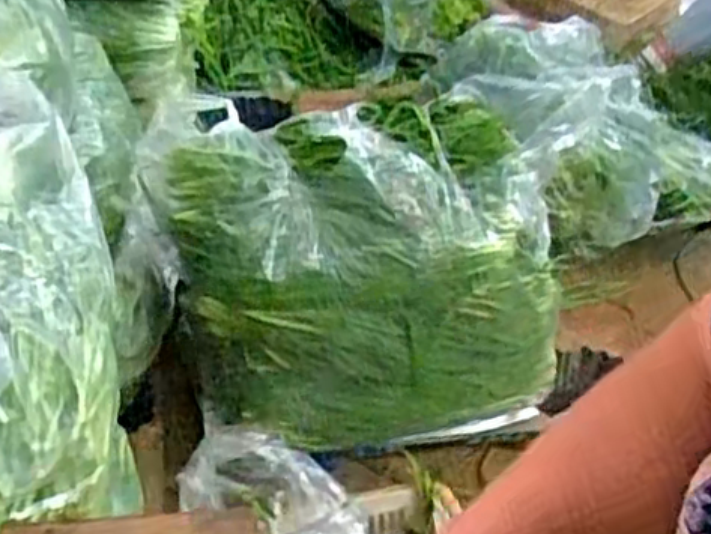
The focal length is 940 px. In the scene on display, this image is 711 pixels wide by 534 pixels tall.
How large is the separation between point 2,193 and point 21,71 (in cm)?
27.0

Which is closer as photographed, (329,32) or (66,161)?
(66,161)

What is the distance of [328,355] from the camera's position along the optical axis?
4.219 feet

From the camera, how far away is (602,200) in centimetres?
158.4

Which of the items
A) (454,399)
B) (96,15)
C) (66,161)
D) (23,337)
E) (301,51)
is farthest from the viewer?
(301,51)

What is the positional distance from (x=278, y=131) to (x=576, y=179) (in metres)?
0.54

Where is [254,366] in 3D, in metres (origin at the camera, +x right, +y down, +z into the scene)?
(-0.138, 0.136, 1.291)

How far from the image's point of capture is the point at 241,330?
4.122 ft

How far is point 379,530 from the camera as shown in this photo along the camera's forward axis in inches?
53.86

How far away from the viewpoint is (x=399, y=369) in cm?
131.4

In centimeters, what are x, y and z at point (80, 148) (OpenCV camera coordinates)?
(-38.3, -16.5, 130.9)

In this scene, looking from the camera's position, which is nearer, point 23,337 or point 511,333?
point 23,337

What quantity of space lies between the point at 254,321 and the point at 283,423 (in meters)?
0.18

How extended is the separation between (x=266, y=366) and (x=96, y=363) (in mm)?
503

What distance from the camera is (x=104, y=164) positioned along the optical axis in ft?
4.31

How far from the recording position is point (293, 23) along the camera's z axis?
7.461 feet

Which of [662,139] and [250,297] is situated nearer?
[250,297]

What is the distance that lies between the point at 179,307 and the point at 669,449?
1050mm

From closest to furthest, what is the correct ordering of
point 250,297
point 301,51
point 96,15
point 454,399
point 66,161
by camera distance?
point 66,161
point 250,297
point 454,399
point 96,15
point 301,51

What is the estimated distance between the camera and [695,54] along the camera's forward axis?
222.4cm

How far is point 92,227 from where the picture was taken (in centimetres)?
92.9

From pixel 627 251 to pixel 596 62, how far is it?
0.39 m

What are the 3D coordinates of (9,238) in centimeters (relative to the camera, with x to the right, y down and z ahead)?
(-31.1, -2.6, 84.6)
